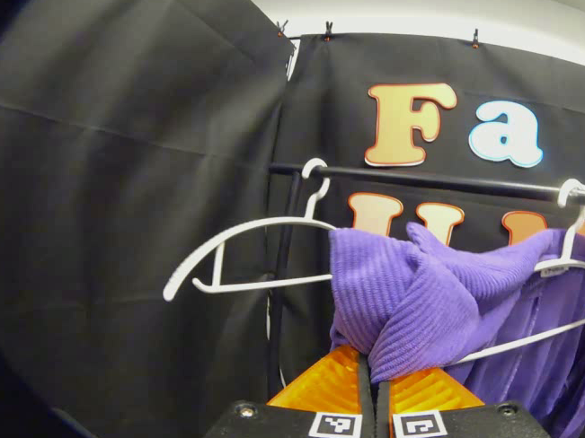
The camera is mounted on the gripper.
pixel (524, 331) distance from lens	19.3cm
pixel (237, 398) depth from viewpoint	76.8cm
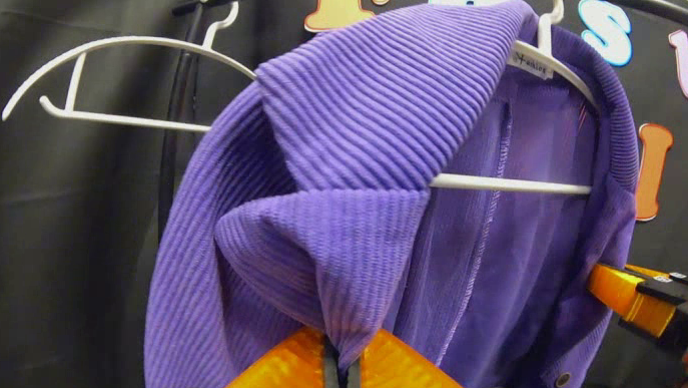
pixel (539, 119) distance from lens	19.4cm
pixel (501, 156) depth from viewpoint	19.2cm
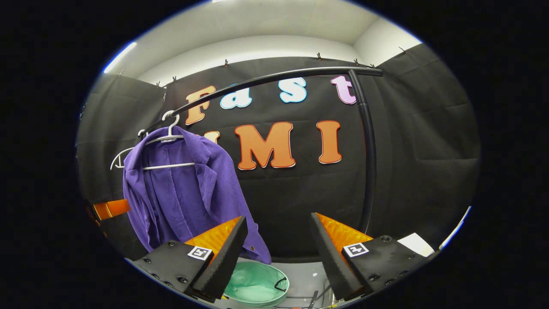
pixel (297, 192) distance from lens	93.1cm
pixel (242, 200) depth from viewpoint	44.4cm
